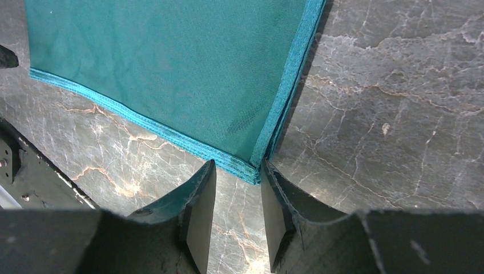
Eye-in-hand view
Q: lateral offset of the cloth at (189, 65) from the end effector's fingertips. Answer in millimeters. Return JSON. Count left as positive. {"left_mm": 33}
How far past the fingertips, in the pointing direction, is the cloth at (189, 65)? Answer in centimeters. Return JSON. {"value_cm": 6.0}
